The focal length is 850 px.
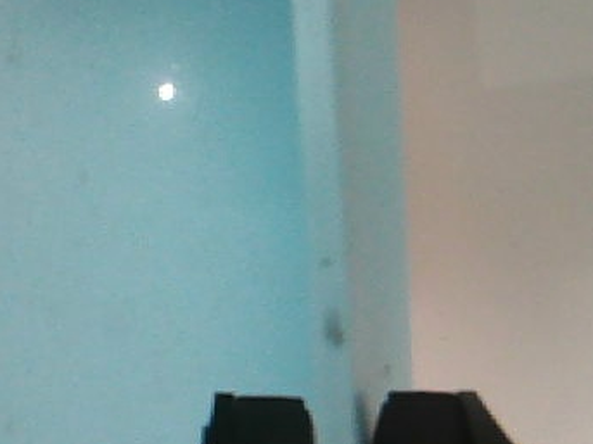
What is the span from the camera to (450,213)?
0.266 m

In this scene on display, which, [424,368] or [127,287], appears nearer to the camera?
[127,287]

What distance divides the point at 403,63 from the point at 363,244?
0.139m

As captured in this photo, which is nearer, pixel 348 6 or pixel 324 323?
pixel 324 323

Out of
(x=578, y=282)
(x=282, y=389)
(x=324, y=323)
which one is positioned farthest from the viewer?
(x=578, y=282)

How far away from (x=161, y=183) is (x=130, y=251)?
1.9 cm

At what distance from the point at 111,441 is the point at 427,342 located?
10.2 cm

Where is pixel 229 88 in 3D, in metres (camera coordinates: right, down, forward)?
(-0.017, -0.033, 0.214)

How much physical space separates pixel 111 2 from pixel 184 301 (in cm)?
7.7

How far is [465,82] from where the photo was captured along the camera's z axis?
264mm

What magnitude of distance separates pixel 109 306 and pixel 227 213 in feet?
0.123

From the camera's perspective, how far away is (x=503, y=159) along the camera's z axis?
263 millimetres

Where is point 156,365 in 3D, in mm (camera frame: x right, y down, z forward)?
(-35, 36, 216)

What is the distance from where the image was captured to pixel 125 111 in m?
0.217

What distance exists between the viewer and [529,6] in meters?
0.261

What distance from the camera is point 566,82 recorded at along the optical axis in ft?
0.848

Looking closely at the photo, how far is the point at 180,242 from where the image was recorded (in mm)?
216

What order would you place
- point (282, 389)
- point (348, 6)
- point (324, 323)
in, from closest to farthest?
point (324, 323) < point (348, 6) < point (282, 389)

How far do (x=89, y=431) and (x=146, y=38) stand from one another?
0.099 meters

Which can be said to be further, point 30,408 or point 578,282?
point 578,282

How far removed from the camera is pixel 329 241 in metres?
0.115

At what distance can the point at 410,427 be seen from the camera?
10.4 centimetres

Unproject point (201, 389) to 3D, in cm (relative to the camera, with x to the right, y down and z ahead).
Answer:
(-2.3, 4.2, 21.5)
